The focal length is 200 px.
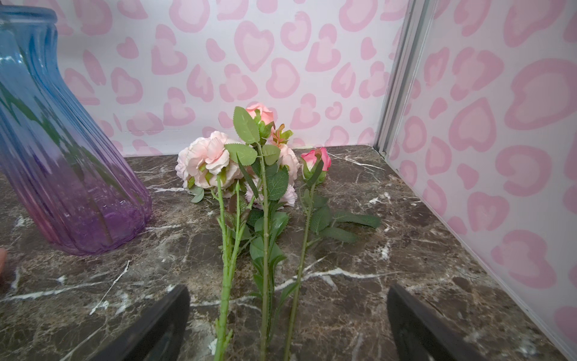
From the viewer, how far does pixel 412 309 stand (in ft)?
0.253

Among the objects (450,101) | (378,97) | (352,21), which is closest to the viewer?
(450,101)

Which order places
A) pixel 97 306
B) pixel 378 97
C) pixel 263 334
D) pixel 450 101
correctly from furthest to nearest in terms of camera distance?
pixel 378 97, pixel 450 101, pixel 97 306, pixel 263 334

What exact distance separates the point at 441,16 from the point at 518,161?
0.250m

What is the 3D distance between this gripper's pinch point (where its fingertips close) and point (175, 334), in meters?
0.050

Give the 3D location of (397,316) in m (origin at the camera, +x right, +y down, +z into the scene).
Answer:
(0.048, 0.054, 0.087)

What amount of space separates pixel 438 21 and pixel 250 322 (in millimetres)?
499

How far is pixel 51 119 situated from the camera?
0.178 m

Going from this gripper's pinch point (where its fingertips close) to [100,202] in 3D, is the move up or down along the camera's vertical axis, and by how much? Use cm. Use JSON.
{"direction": "up", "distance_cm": 2.9}

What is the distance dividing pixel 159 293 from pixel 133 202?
11.0 cm

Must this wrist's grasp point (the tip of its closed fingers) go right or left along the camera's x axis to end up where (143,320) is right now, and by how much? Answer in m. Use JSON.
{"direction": "left", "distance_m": 0.051}

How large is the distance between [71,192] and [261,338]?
0.225 meters

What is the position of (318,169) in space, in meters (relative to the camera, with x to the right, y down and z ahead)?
(0.052, -0.017, 0.325)

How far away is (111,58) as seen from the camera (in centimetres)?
37.4

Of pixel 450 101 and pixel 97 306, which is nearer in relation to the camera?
pixel 97 306

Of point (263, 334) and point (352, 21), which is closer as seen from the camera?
point (263, 334)

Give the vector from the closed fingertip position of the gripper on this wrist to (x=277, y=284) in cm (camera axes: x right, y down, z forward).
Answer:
(-1.0, 5.3, 12.1)

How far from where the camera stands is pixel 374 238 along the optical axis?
26.4 cm

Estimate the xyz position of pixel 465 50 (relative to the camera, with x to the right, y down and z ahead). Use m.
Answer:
(0.267, -0.182, 0.301)

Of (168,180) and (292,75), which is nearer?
(168,180)

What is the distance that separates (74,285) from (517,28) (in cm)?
57.2

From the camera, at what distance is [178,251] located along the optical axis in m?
0.249

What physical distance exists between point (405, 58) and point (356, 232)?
0.343 meters

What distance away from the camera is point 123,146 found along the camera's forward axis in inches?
18.04

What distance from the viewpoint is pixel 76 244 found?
22.5 centimetres

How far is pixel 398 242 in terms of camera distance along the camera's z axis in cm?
26.0

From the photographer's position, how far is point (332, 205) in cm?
31.5
